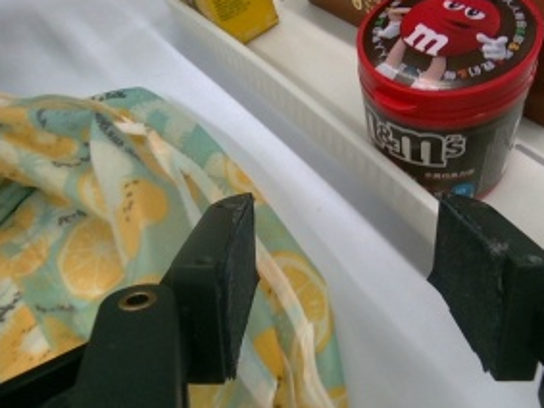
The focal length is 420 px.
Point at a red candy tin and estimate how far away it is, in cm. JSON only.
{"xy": [450, 35], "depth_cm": 14.4}
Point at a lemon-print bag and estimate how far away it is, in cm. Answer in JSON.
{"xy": [70, 185], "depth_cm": 16.8}
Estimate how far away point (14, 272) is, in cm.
22.1
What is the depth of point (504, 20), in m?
0.143
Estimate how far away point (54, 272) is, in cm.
21.8
